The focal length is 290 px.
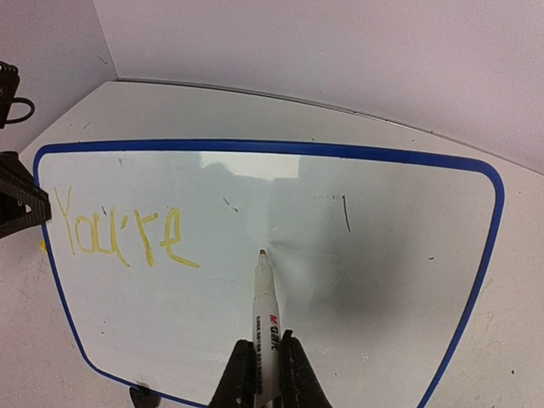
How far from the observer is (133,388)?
0.209m

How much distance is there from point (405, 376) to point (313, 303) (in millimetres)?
94

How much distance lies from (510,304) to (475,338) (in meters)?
0.071

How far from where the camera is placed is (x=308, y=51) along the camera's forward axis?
49.2 centimetres

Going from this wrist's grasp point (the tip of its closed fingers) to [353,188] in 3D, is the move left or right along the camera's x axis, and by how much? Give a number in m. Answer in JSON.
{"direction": "right", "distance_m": 0.038}

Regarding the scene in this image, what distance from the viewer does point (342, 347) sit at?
161mm

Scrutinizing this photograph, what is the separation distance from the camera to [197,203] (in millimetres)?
149

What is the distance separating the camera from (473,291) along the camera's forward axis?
0.448 feet

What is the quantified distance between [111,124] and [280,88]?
0.369 meters

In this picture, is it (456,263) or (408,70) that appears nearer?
(456,263)

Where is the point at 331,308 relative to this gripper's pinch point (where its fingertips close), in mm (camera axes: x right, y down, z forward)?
(34, 7, 59)

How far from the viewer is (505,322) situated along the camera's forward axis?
0.233m

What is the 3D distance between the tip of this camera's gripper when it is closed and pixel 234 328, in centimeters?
8.3

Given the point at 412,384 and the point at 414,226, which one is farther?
the point at 412,384

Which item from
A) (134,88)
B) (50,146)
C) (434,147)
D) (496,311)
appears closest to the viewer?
(50,146)

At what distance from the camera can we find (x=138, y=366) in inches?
8.00

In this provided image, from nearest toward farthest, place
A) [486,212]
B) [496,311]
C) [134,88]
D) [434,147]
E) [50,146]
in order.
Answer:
[486,212] < [50,146] < [496,311] < [434,147] < [134,88]

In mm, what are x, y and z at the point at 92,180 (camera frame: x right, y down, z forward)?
(-107, -15, 158)

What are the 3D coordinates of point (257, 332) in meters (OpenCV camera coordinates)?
(-0.003, 0.044, 0.094)

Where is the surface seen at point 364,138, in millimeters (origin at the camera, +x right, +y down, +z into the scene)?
(158, -108, 447)

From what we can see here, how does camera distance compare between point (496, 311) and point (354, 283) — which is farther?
point (496, 311)

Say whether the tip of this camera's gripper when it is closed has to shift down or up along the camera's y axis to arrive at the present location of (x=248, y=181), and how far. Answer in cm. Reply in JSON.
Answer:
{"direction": "up", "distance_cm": 6.2}

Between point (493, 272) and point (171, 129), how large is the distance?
21.74 inches

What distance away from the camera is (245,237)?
14.9 cm

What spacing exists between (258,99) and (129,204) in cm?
44.7

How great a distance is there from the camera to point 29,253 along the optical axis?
0.343 meters

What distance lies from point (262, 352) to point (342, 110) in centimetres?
52.7
